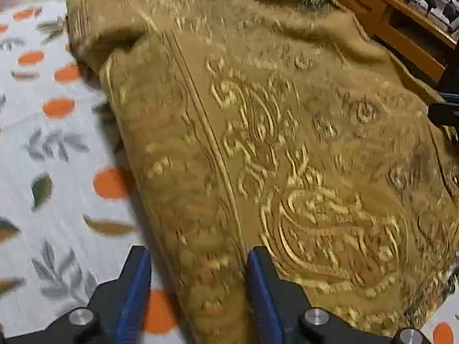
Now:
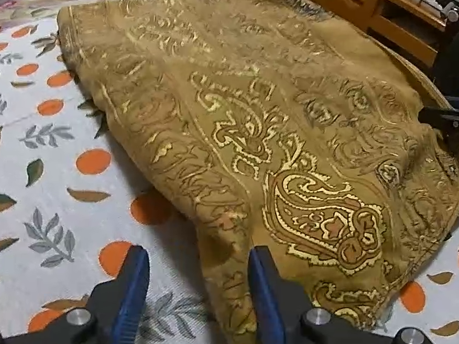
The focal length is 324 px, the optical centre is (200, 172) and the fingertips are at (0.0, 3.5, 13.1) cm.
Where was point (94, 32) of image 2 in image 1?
[106, 20]
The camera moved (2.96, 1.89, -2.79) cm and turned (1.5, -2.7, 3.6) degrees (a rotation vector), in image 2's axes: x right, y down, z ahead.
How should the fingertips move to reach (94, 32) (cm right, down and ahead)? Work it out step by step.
Same point in image 1: (106, 20)
Lens distortion: too large to triangulate
Depth by eye ≈ 26.2 cm
Right of the camera ≈ -9.6 cm
Down from the camera ≈ -12.7 cm
From the fingertips = (right, down, depth) - fingertips = (-9.6, -12.7, 26.2) - (0.0, 3.5, 13.1) = (-9.6, -16.2, 13.1) cm
Between the fingers? no
